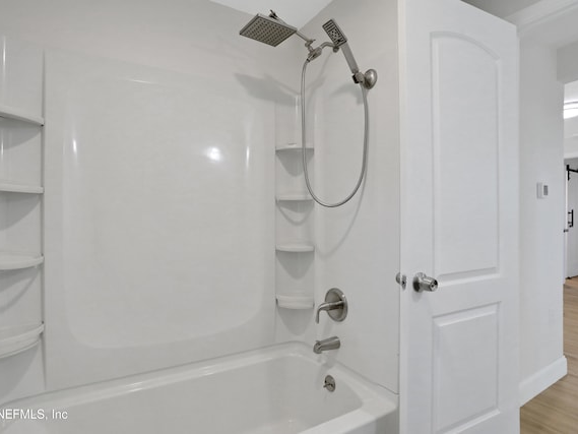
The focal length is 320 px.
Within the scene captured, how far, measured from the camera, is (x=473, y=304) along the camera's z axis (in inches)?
52.5

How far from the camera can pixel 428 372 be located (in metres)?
1.19

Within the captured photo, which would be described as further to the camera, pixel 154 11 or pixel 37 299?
pixel 154 11

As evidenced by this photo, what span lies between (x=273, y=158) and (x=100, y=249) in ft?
3.26

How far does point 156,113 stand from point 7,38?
0.59 metres

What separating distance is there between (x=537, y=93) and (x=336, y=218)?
1.60 metres

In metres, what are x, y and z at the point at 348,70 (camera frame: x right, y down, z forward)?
(0.29, -0.72, 1.58)

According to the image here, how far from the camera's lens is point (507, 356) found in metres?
1.44

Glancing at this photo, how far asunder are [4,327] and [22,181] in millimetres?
576

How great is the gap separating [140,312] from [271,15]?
1467mm

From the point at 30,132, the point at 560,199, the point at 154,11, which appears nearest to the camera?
the point at 30,132

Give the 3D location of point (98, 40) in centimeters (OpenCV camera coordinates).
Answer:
(-86, -80, 141)

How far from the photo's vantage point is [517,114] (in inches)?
58.0

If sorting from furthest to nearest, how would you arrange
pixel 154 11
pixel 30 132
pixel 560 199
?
pixel 560 199
pixel 154 11
pixel 30 132

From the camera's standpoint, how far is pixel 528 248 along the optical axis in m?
2.01

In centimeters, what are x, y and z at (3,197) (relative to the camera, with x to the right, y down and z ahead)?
(-113, -8, 122)

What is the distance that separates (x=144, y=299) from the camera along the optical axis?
4.86ft

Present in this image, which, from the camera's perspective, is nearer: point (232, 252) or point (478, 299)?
point (478, 299)

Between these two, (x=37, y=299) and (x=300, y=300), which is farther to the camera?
(x=300, y=300)

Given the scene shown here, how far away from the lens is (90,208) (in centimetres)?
138

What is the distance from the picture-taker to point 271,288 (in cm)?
182

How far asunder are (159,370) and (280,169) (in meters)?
1.23

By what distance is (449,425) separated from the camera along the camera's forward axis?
1252mm
